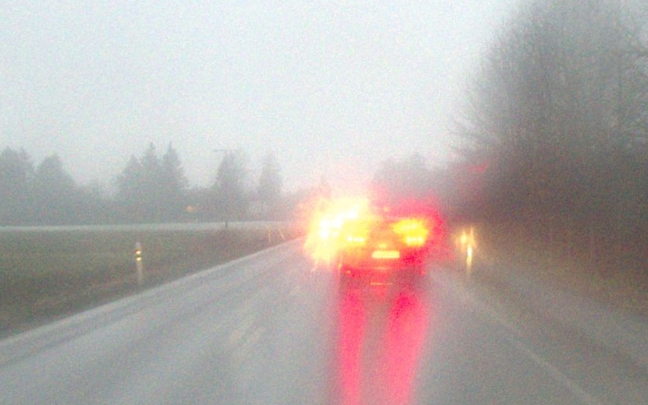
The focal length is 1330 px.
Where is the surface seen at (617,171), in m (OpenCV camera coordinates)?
(9.44, -0.95, 42.40)

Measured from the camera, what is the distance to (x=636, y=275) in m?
37.7

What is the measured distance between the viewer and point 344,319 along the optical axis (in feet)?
79.6

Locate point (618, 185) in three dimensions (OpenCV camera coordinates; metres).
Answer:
(9.59, -0.54, 42.91)

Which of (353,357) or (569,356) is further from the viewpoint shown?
(353,357)

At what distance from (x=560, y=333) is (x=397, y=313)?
20.3 feet

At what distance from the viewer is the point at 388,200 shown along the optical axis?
24.4 m

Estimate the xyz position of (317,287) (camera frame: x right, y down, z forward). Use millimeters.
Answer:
(-102, 1484, 24328)

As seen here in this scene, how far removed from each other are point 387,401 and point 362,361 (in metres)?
0.83

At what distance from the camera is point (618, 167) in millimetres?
42555

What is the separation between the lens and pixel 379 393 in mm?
24188

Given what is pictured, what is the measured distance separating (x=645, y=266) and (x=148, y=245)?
14033 mm

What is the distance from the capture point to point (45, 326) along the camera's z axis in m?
20.1

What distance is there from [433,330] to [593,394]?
1278cm

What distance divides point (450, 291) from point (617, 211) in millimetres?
17498

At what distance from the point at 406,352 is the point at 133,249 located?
12.4m

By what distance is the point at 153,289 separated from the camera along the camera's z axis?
1214 inches

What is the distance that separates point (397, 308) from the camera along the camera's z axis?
24.4 m

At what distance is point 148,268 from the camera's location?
3465 centimetres
